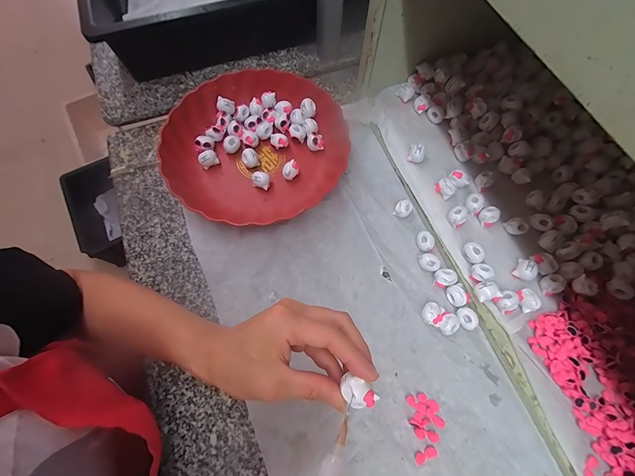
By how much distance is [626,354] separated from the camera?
0.303 meters

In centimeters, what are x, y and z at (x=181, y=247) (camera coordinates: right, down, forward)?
(-18.0, 1.2, 37.3)

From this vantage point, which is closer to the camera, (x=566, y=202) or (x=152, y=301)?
(x=152, y=301)

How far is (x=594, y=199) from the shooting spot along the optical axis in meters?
0.347

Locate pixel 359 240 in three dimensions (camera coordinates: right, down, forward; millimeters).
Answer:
(56, 3, 371)

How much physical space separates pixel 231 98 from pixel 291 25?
0.528 feet

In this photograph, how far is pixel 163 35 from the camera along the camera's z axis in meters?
0.401

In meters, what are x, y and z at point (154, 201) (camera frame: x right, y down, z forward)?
(-0.228, -0.051, 0.396)

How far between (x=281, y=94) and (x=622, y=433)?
570 millimetres

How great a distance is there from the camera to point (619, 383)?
30.1 centimetres

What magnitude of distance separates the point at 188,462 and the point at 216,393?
67 millimetres

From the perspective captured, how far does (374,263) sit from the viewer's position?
36.0 cm

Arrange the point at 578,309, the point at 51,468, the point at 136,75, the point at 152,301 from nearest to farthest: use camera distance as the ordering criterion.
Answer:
the point at 51,468 → the point at 152,301 → the point at 578,309 → the point at 136,75

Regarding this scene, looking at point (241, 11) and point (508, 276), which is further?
point (241, 11)

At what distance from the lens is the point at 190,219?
0.384 meters

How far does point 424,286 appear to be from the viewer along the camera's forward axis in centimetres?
35.7

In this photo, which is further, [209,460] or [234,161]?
[234,161]

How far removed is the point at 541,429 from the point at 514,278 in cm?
15.9

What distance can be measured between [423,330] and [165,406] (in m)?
0.302

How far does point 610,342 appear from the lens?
0.304 metres

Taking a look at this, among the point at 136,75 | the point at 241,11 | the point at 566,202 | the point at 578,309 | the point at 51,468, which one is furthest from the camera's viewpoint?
the point at 136,75

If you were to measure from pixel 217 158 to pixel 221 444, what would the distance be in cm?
35.1

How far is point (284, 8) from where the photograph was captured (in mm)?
425
